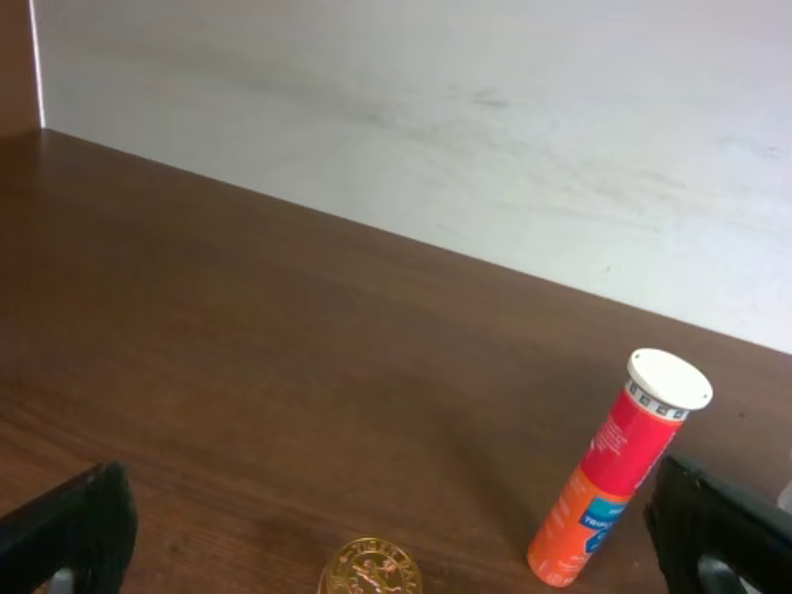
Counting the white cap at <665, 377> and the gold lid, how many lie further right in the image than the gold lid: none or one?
one
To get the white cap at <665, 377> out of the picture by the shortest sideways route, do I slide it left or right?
right
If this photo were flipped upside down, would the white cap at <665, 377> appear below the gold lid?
yes
